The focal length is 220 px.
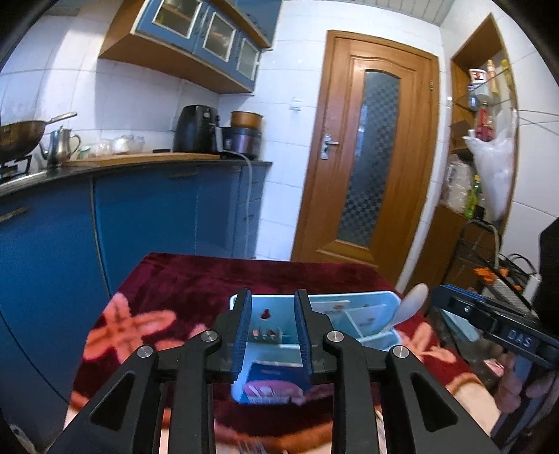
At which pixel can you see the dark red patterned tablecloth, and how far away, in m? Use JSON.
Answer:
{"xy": [196, 279], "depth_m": 0.377}

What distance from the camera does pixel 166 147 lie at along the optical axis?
44.54 inches

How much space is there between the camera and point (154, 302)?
29.5cm

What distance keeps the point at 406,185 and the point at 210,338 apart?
151.6 centimetres

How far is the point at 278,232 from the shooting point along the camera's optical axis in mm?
1633

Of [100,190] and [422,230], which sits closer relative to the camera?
[100,190]

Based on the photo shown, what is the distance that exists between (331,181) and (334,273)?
104.5cm

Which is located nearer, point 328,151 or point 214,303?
point 214,303

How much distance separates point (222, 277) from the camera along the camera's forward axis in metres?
0.402

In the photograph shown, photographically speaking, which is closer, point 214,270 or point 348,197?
point 214,270

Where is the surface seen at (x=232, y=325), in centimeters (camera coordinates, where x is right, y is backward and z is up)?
(-1.8, -8.5, -3.7)

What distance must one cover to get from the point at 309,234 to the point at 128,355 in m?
1.438

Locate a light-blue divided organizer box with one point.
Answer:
[314, 302]

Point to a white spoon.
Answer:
(412, 302)

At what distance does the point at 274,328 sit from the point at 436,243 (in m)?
1.240

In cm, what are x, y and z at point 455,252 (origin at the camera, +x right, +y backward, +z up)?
(54.3, -47.9, -4.1)

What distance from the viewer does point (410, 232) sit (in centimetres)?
129.8

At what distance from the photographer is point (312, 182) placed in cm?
143.1

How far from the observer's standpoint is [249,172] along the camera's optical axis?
4.039ft

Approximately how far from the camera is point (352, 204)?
1401 millimetres
